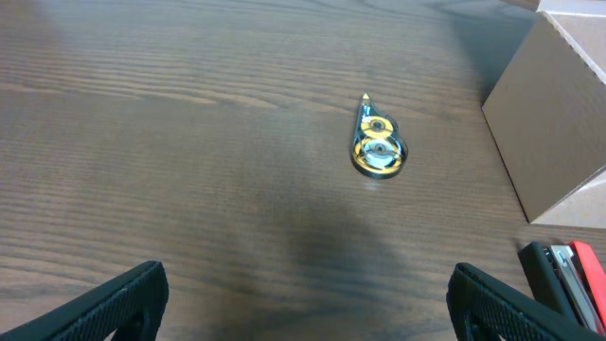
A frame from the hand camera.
Q: Tell me how far into the scene the tape roller at <378, 152> sits, measured from the camera. Use m. Return JSON.
A: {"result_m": 0.256}
Q: Can you tell me which is farther away, the surface at <443, 76> or the surface at <37, 124>? Return JSON.
A: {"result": "surface at <443, 76>"}
Q: Give me the depth of the surface at <183, 319>. Use m. Return JSON.
A: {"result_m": 0.186}
Q: What's nearer the camera in this picture, the surface at <477, 149> or the surface at <35, 34>? Return JSON.
A: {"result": "surface at <477, 149>"}
Q: Compute the norm of the vector from the surface at <37, 124> to the tape roller at <378, 152>. Use m. Return JSON.
A: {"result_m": 0.310}
Q: Which one is deeper in the image, the surface at <70, 182> or the surface at <10, 114>? Return JSON.
A: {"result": "surface at <10, 114>"}
